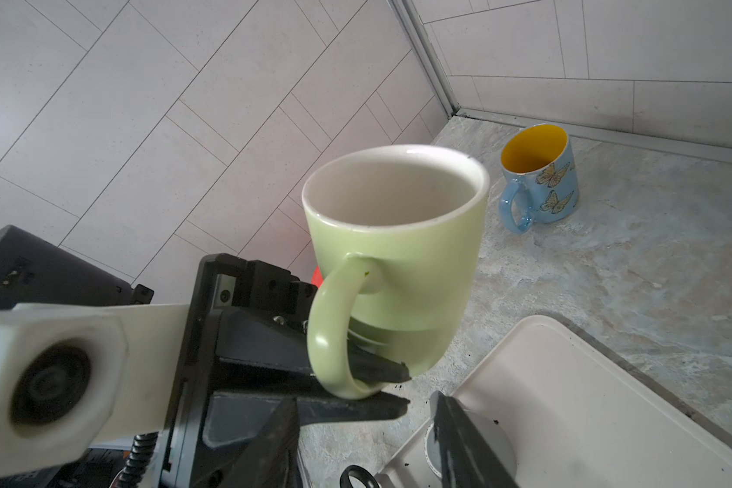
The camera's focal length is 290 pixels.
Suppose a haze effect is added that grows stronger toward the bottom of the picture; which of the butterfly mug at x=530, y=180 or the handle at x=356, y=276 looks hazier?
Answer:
the handle
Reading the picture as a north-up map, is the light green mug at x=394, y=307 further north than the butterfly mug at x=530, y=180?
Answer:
no
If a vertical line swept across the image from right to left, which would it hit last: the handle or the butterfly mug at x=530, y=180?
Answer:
the handle
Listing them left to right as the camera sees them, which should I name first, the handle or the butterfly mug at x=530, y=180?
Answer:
the handle
